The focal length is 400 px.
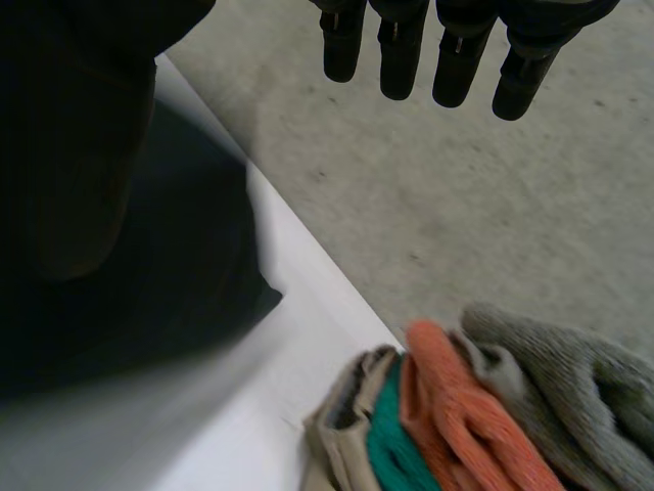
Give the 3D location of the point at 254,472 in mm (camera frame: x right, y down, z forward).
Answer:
(-41, 138, 240)

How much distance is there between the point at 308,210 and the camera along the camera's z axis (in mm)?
678

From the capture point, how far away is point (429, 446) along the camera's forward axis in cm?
23.0

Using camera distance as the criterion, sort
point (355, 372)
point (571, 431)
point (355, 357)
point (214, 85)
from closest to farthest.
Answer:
point (571, 431), point (355, 372), point (355, 357), point (214, 85)

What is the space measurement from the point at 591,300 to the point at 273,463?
21.54 inches

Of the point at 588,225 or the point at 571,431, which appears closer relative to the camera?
the point at 571,431

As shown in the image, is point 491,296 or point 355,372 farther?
point 491,296

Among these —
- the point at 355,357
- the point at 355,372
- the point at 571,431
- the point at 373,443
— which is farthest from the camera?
the point at 355,357

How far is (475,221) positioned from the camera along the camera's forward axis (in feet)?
2.02

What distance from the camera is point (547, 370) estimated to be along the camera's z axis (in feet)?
0.69

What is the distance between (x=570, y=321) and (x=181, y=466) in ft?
1.96

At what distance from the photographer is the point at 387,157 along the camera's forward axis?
0.64m

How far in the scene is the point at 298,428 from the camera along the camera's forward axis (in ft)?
0.99

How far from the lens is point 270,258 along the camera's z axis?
470 millimetres

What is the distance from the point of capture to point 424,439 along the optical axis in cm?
23.2

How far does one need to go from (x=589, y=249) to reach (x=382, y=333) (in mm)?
327

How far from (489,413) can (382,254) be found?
0.45 metres

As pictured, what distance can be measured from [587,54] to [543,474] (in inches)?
22.62

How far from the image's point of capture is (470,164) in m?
0.61

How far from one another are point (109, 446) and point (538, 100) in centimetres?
63.8

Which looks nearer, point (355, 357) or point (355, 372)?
point (355, 372)

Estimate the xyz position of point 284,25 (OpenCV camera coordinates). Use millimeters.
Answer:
(-63, -350, 646)

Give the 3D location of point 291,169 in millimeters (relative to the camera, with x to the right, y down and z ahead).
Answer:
(-53, -122, 675)
